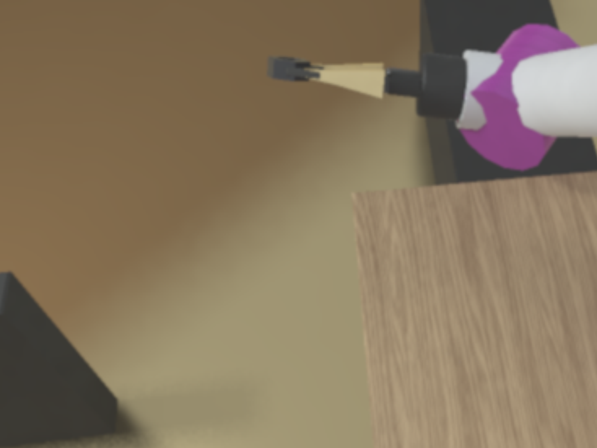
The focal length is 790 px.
Looking at this photo, what's the depth of point <505, 142>? Tell me briefly.
=> The range from the camera to point <505, 142> is 0.81 m.
How far is point <527, 35> from where the picture was taken? Tell me briefly.
=> The distance from the camera to point <527, 35> is 0.82 m.
Looking at this photo, would you say point <366, 85> is nearer to the camera than point <132, 108>? Write 1 for yes and 0 for no.
=> 1
Less than 1.3 m between the lens and point <339, 373>? Write 1 for yes and 0 for no.
=> 0
i need the depth for point <480, 35>
Tell me briefly.
=> Point <480, 35> sits 1.78 m from the camera.
How far does point <30, 36> lie from the point of view of this shot? Tell me briefly.
=> Point <30, 36> is at a depth of 2.48 m.
